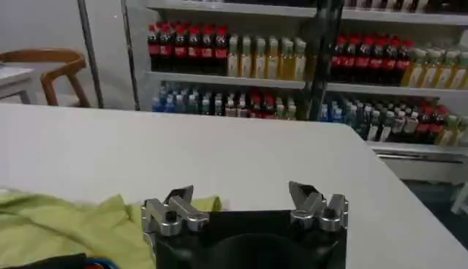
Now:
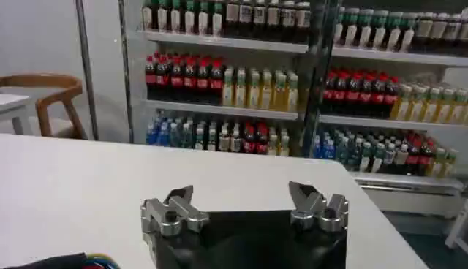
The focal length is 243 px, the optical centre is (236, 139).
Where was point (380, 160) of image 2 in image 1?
[389, 128]
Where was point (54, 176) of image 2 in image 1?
[66, 142]
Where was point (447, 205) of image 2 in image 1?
[456, 173]
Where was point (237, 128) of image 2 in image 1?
[243, 98]
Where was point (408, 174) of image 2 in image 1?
[417, 142]
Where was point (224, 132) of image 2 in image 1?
[230, 103]
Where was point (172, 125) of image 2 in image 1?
[178, 97]
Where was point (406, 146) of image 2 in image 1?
[416, 114]
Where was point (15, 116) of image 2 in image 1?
[22, 89]
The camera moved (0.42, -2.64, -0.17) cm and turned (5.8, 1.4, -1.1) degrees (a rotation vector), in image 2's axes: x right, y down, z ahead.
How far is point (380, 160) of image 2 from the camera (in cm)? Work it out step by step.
Match in image 1: (389, 128)
Lens distortion: small
With the camera's turn undone = (389, 128) rotated by (-5.8, -1.4, 1.1) degrees = (381, 155)
Disparity in y = 155 - 160 = -5 px, too small to triangulate
Depth ≈ 142.3 cm
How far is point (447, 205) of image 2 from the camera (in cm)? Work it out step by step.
Match in image 1: (456, 173)
Lens distortion: small
With the camera's turn undone = (456, 173) rotated by (-5.8, -1.4, 1.1) degrees = (449, 202)
Disparity in y = 202 - 205 = -3 px, too small to triangulate
Depth ≈ 142.5 cm
